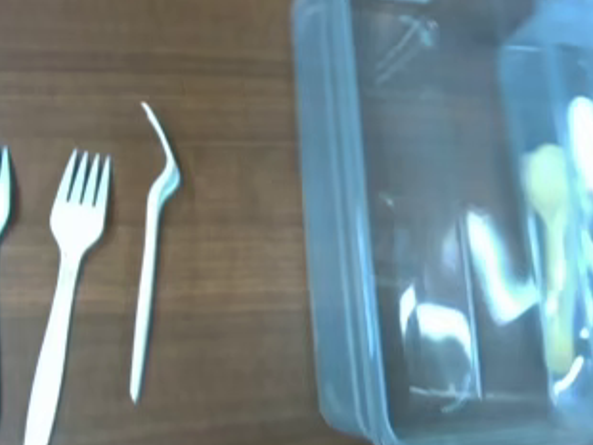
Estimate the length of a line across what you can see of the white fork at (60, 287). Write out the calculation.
Actual span ≈ 15.5 cm
Opposite edges: (24, 432), (94, 156)
Apparent span = √((94 − 24)² + (432 − 156)²) = 285 px
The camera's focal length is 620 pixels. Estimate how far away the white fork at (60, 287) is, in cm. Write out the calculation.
Distance from the camera = focal length × actual span ÷ apparent span = 620 × 15.5 ÷ 285 = 33.7 cm
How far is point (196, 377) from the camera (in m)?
0.349
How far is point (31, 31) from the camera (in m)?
0.361
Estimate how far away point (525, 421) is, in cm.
41.0
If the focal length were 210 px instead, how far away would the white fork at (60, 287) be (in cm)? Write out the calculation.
Distance from the camera = focal length × actual span ÷ apparent span = 210 × 15.5 ÷ 285 = 11.4 cm
